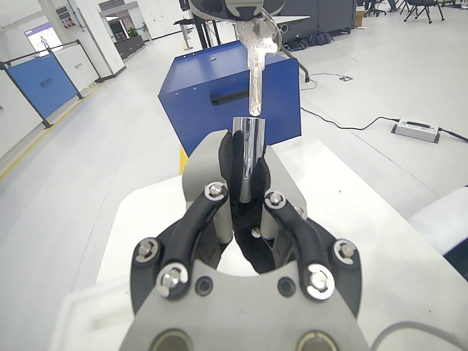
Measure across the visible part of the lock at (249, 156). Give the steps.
True size ≈ 5.1 cm
Edge pixels: (249, 117), (249, 201)
Apparent size = 201 - 117 = 84 px
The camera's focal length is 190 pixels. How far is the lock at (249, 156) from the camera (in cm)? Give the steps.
Distance = focal length * true size / apparent size = 190 * 5.1 / 84 = 11.5 cm
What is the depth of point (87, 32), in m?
4.43
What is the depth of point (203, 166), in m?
0.10
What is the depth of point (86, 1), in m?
4.27
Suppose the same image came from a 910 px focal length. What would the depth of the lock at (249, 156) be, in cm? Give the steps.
Distance = focal length * true size / apparent size = 910 * 5.1 / 84 = 55.2 cm
